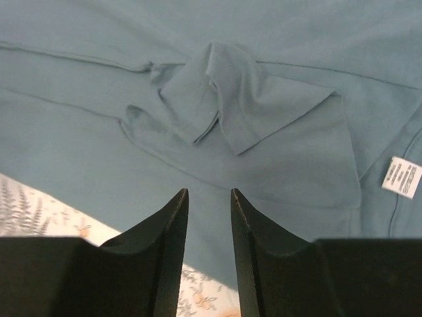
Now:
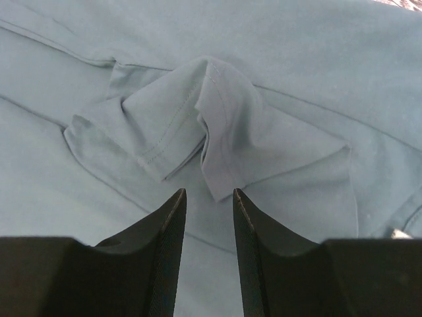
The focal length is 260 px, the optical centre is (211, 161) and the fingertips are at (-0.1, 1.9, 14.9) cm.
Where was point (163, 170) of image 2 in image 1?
[193, 136]
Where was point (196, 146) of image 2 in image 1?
[216, 114]
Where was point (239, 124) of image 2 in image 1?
[245, 90]
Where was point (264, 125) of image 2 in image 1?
[265, 89]
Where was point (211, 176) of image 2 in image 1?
[229, 132]
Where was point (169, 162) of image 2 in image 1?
[197, 130]
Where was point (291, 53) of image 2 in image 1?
[282, 31]
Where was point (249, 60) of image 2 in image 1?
[250, 44]
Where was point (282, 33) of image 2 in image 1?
[273, 18]
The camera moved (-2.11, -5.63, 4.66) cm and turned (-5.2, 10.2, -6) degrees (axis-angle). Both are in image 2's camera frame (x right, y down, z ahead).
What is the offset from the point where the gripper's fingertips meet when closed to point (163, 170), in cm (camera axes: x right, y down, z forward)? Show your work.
Same point in image 1: (193, 136)
Lens distortion: small
With the camera's turn undone = (193, 136) rotated by (5.2, -10.2, 6) degrees = (149, 107)
Shift in y = 107 - 170 = -63 px
Pixels from centre = 107 - 161 = -54 px
Depth = (focal length * move down - pixels from centre * move ahead) / shift = (260 * (-5.63) - (-54) * 4.66) / (-63) = (-1463.8 - (-251.64)) / (-63) = -1212.16 / (-63) = 19.2 cm
Right of the camera = (x - centre x) * depth / focal length = (163 - 211) * 19.2 / 260 = -3.5 cm
Down from the camera = (y - centre y) * depth / focal length = (170 - 161) * 19.2 / 260 = 0.7 cm
Offset = (right, down, depth) - fingertips = (-3.5, 0.7, 19.2) - (-0.1, 1.9, 14.9) = (-3.4, -1.2, 4.3) cm
Between the fingers? no
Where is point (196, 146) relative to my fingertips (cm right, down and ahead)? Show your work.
Same point in image 1: (216, 114)
Lens distortion: small
With the camera's turn undone = (216, 114) rotated by (5.2, -10.2, 6) degrees = (175, 87)
Shift in y = 87 - 146 = -59 px
Pixels from centre = 87 - 161 = -74 px
Depth = (focal length * move down - pixels from centre * move ahead) / shift = (260 * (-5.63) - (-74) * 4.66) / (-59) = (-1463.8 - (-344.84)) / (-59) = -1118.96 / (-59) = 19.0 cm
Right of the camera = (x - centre x) * depth / focal length = (196 - 211) * 19.0 / 260 = -1.1 cm
Down from the camera = (y - centre y) * depth / focal length = (146 - 161) * 19.0 / 260 = -1.1 cm
Offset = (right, down, depth) - fingertips = (-1.1, -1.1, 19.0) - (-0.1, 1.9, 14.9) = (-1.0, -3.0, 4.1) cm
Between the fingers? no
